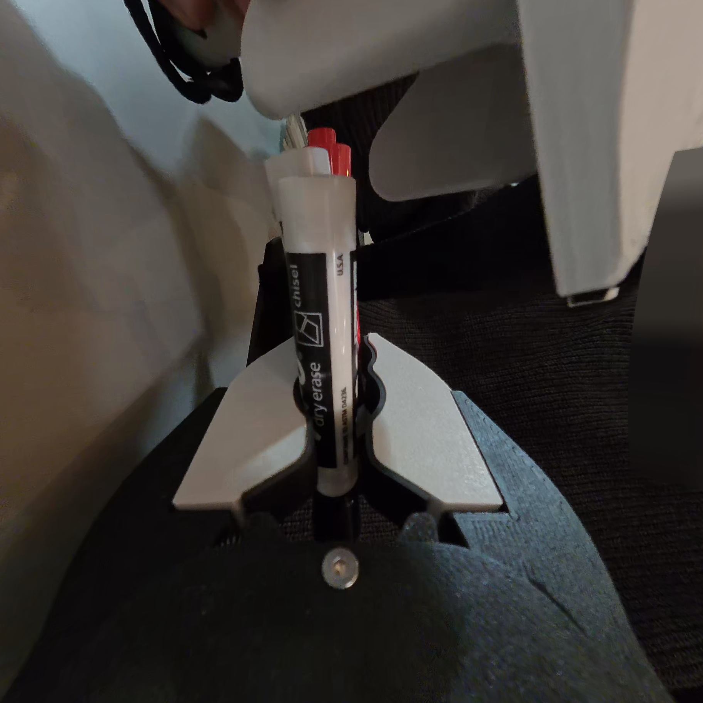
- Compute the norm of the vector from the black strap located at (x=435, y=231) to the spot at (x=70, y=69). Report lengths in cm. No need to be exact. Tell me briefly.
- Close to 12 cm.
- Give an estimate of the distance between the spot at (x=9, y=31) and the spot at (x=97, y=356). Report lengths in cm. No need to be exact. Answer in a sentence.
- It's about 8 cm.
- What's the z-distance of the black strap located at (x=435, y=231) from the camera (cm)? No need to be exact. Tell me briefly.
- Roughly 7 cm from the viewpoint.
- Tell me how far into the scene the spot at (x=112, y=32) sits, measured from the camera. Report lengths in cm. No need to be exact. Tell me briefly.
- About 11 cm from the camera.
- Depth reading at the spot at (x=62, y=69) (cm)? No need to be exact. Answer in a sentence.
- It's roughly 9 cm from the lens.
- distance camera the spot at (x=97, y=356)
Report lengths in cm. No need to be exact. Answer in a sentence.
- It's roughly 9 cm from the lens.
- The spot at (x=9, y=31) — depth (cm)? No need to be exact. Answer in a sentence.
- Its depth is about 8 cm.
